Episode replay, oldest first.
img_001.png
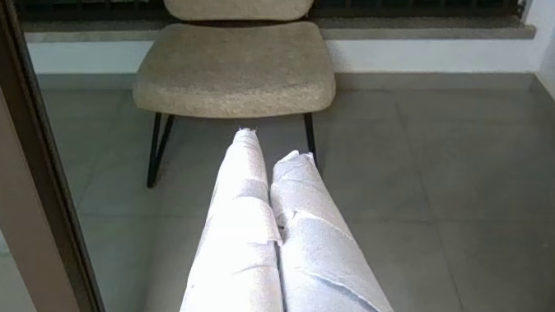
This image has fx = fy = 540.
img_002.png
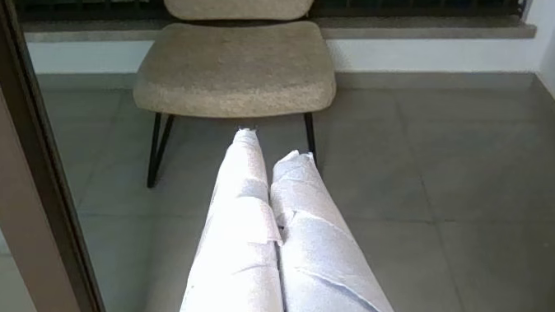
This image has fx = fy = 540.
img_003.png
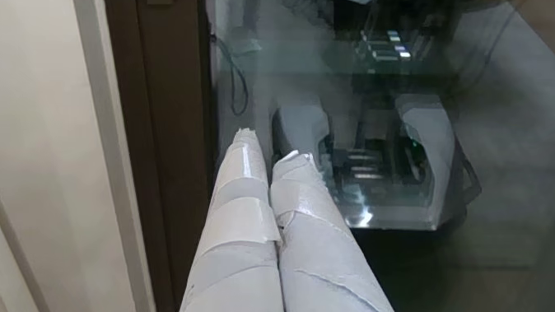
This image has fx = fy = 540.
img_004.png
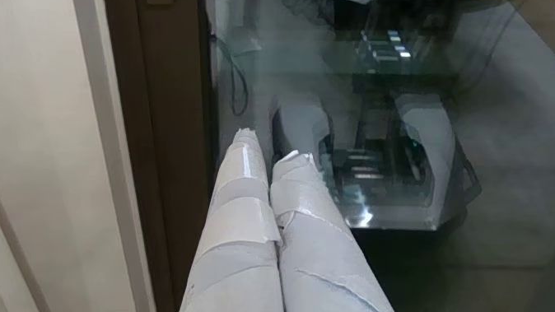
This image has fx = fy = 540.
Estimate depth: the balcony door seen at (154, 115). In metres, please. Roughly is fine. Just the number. 0.6
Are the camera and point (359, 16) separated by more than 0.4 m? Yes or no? yes
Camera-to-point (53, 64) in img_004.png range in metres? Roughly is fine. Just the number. 0.5
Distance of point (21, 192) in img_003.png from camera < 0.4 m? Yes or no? no
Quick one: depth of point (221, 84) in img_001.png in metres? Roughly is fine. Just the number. 1.6
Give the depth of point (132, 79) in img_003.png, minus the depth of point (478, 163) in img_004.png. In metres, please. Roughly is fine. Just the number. -0.1
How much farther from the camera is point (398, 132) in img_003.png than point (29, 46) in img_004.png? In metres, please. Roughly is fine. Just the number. 0.2
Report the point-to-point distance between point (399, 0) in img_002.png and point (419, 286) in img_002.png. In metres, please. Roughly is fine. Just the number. 1.2
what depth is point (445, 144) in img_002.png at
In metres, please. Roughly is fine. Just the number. 1.9
